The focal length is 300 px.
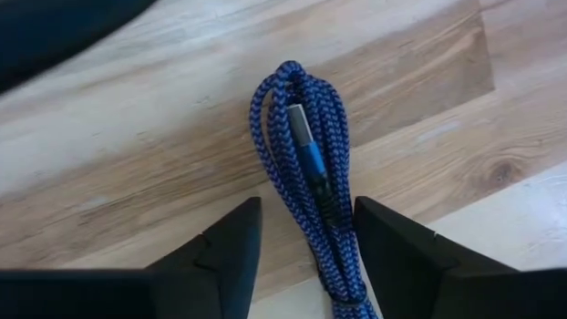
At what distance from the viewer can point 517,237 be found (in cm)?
12.6

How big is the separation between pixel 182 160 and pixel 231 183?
0.057 ft

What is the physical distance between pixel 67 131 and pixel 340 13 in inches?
3.65

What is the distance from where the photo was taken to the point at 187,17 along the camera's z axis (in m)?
0.088

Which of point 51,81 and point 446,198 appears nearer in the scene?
point 51,81

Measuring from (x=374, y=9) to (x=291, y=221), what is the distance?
78mm

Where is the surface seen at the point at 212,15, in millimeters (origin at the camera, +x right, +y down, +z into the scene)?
(-21, -44, 89)

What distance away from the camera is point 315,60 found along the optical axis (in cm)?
9.7

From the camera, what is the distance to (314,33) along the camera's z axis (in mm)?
96

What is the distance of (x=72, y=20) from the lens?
83 millimetres

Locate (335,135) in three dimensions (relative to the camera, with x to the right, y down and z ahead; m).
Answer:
(0.016, -0.007, 0.090)

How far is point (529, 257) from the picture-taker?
129mm

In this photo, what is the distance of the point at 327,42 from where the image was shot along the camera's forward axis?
3.82 inches

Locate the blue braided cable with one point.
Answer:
(304, 158)

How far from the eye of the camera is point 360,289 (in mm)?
101

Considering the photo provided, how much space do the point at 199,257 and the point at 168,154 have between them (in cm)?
4.2
